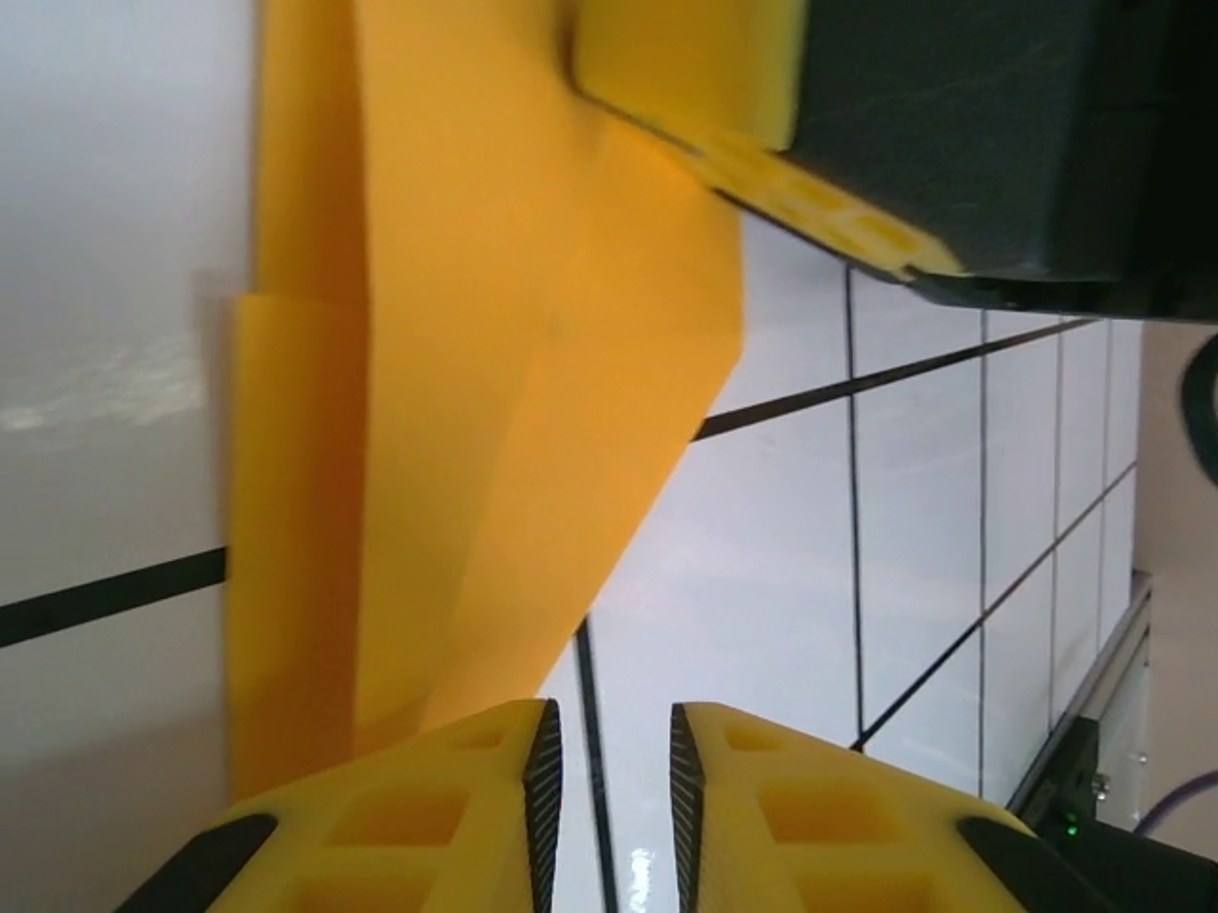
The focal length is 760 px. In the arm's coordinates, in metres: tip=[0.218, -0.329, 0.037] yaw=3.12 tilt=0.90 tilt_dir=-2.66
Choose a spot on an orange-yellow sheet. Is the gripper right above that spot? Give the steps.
Orange-yellow sheet: pixel (530, 271)
Going straight down, the gripper lands at: (478, 680)
Offset right in the picture: about 0.008 m
Offset up in the picture: about 0.061 m
Picture right, in the arm's axes = (cos(yaw), sin(yaw)) = (cos(3.12), sin(3.12)) = (-1.000, 0.022)
Picture up, in the arm's axes = (-sin(yaw), cos(yaw)) = (-0.022, -1.000)
Move = offset right * picture right + offset up * picture up = 0.008 * (-1.000, 0.022) + 0.061 * (-0.022, -1.000) = (-0.009, -0.061) m
New position = tip + move = (0.218, -0.329) + (-0.009, -0.061) = (0.209, -0.390) m
Distance to move = sqrt((-0.009)^2 + (-0.061)^2) = 0.062 m
Lined up (within 0.02 m)? 0.062 >= 0.02, so no
